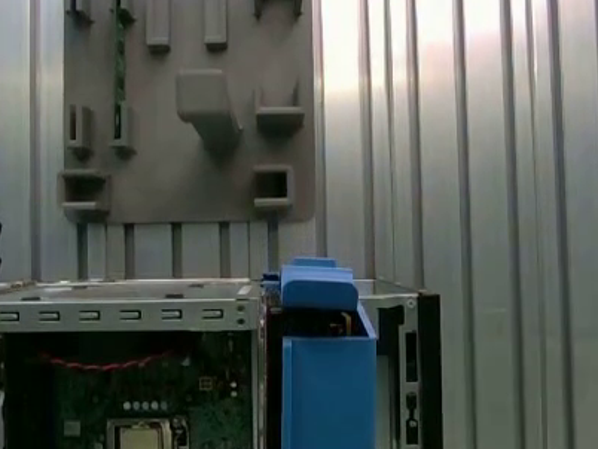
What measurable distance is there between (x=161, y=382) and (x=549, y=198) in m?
0.351

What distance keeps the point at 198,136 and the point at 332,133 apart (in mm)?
111

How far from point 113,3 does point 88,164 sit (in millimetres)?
130

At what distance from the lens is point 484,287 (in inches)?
19.38

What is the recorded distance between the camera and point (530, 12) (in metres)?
0.504

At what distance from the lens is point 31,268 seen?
0.478 meters

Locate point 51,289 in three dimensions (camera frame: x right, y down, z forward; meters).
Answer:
(-0.169, 0.044, 0.391)

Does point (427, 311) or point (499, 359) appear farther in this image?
point (499, 359)

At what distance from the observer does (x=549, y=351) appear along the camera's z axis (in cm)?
49.2

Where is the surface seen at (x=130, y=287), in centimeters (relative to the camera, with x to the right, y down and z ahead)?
(-11.5, 4.3, 39.3)

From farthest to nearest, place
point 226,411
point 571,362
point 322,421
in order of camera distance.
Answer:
point 571,362
point 226,411
point 322,421

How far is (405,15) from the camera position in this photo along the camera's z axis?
0.500m

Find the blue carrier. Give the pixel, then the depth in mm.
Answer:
(328, 379), 123 mm

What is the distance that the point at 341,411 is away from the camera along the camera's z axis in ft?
0.403

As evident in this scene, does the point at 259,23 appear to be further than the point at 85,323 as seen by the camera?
Yes

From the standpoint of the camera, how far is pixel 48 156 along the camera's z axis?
48.3 cm

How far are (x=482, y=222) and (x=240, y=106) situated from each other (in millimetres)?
222

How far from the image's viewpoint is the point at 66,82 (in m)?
0.478
